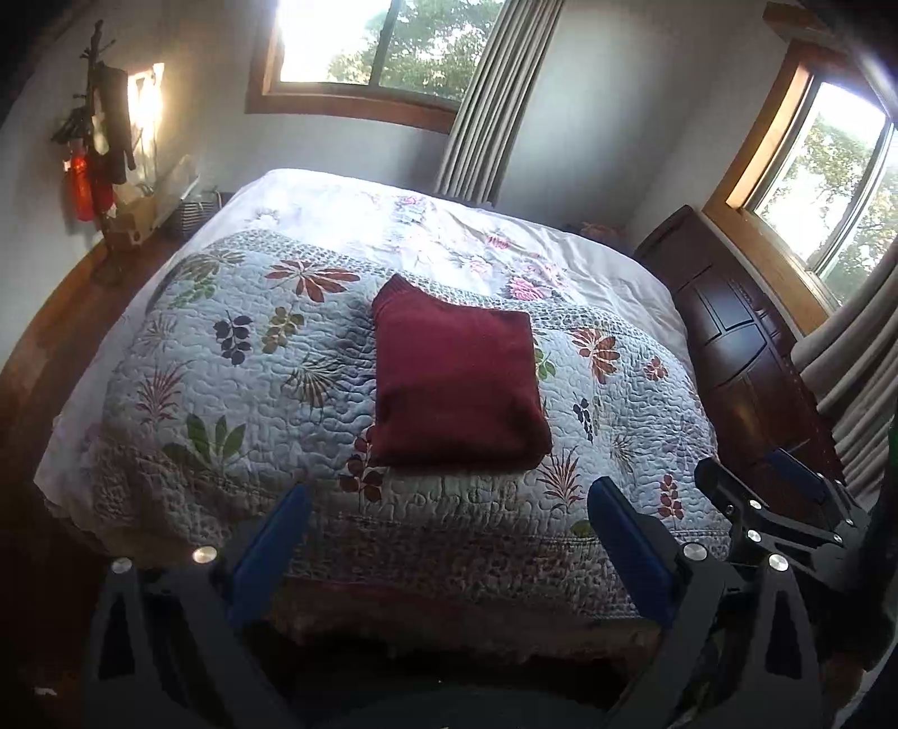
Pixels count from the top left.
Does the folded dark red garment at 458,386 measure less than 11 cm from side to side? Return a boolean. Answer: false
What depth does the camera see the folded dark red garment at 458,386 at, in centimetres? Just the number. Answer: 44
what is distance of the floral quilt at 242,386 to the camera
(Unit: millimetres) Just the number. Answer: 429
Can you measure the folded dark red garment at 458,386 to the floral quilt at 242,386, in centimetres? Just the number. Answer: 31
